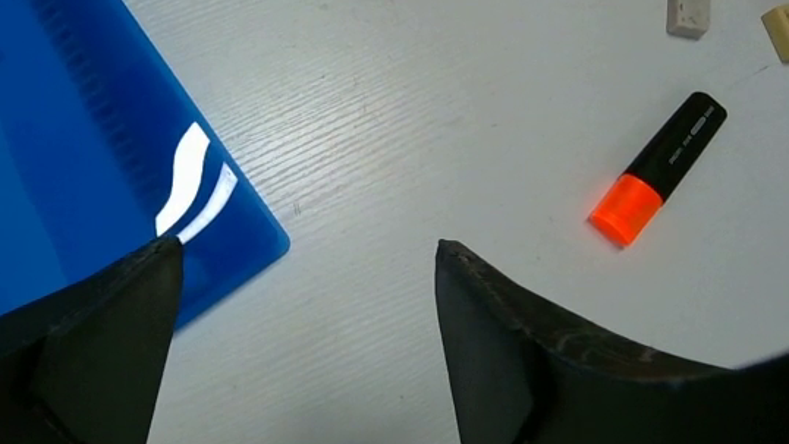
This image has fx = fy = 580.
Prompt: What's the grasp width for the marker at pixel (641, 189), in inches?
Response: around 1.0 in

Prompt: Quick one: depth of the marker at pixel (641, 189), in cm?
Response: around 31.6 cm

